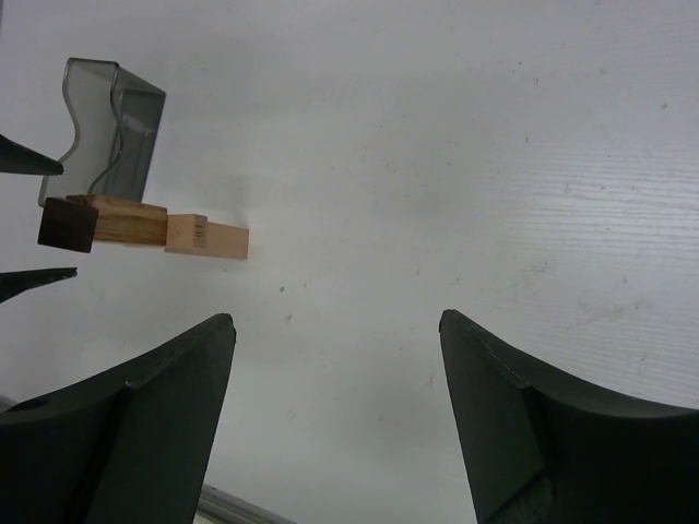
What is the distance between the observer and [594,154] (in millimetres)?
301

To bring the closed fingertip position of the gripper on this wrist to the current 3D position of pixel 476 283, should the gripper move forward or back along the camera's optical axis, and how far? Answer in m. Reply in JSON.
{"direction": "forward", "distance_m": 0.181}

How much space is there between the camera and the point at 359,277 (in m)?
0.37

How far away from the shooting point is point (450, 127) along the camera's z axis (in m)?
0.34

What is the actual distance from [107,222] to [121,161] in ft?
0.66

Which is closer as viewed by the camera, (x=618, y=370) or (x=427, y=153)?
(x=618, y=370)

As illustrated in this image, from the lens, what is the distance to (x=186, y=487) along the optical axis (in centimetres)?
10.6

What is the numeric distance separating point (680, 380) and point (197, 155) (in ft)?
1.49

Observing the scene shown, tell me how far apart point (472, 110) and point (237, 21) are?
26.5cm

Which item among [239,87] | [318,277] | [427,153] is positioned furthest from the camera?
[239,87]

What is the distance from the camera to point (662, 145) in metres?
0.28

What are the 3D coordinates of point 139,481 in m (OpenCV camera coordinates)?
(-0.042, 0.043, 0.084)

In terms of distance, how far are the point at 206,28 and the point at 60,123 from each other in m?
0.25

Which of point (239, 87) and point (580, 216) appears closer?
point (580, 216)

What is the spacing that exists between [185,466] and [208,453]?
0.02 metres

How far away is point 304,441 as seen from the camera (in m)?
0.39

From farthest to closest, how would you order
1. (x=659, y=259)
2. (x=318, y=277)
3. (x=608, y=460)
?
1. (x=318, y=277)
2. (x=659, y=259)
3. (x=608, y=460)

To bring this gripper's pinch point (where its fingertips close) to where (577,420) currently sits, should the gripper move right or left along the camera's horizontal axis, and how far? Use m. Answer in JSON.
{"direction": "right", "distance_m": 0.036}

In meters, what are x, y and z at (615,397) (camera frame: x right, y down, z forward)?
(0.045, 0.023, 0.073)

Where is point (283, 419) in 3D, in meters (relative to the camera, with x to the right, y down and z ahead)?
(-0.063, 0.142, 0.395)

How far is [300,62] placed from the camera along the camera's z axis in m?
0.40

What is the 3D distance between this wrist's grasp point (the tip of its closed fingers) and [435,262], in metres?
0.21

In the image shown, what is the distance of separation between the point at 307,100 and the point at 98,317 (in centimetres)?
34.9

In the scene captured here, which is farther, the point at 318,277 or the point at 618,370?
the point at 318,277

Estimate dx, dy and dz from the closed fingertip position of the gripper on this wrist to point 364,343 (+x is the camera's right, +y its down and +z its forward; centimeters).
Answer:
(1.6, 4.7, 21.7)

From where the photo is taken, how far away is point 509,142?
12.79 inches

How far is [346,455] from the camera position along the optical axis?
1.207 feet
